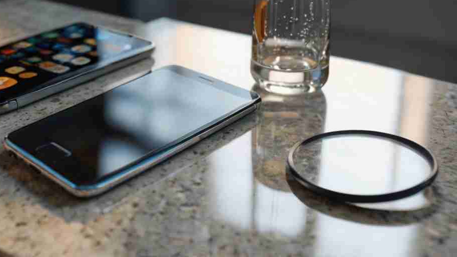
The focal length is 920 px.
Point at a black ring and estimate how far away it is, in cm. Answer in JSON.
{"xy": [366, 198], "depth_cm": 47.9}
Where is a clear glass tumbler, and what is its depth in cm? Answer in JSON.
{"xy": [290, 26], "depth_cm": 59.1}
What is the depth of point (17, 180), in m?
0.503
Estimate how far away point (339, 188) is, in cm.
49.3
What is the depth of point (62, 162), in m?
0.501
